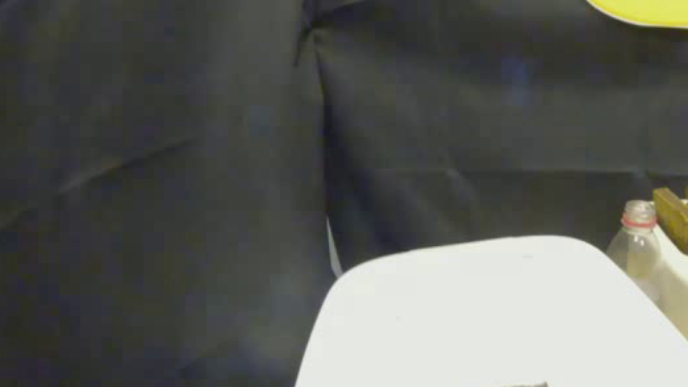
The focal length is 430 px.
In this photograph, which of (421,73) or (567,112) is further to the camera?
(421,73)

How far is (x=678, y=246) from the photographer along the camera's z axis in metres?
0.347

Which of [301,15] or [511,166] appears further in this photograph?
[301,15]

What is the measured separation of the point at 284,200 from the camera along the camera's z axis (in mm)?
900

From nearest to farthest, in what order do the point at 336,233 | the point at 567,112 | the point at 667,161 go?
the point at 667,161 → the point at 567,112 → the point at 336,233

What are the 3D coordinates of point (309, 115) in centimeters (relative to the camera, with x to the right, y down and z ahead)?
(-8.8, -19.4, 93.6)

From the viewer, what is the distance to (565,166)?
642mm

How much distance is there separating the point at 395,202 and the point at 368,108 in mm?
230

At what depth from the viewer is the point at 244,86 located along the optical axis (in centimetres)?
81.5

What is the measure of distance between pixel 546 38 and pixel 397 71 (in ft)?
0.975

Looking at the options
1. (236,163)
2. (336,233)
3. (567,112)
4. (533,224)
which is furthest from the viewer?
(336,233)

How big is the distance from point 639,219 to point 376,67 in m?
0.637

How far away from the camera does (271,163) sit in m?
0.875

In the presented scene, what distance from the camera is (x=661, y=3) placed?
0.461 meters

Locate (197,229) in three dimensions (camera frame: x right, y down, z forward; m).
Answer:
(-0.284, 0.062, 0.761)

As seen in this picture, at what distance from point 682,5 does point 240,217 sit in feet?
2.885

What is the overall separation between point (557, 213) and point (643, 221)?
35.3 centimetres

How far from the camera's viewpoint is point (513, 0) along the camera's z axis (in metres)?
0.623

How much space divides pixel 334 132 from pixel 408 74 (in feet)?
0.761

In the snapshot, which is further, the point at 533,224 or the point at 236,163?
the point at 236,163

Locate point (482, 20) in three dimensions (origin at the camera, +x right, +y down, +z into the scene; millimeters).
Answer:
(208, -357, 671)

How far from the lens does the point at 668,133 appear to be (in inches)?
20.19

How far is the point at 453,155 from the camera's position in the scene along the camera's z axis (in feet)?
2.539
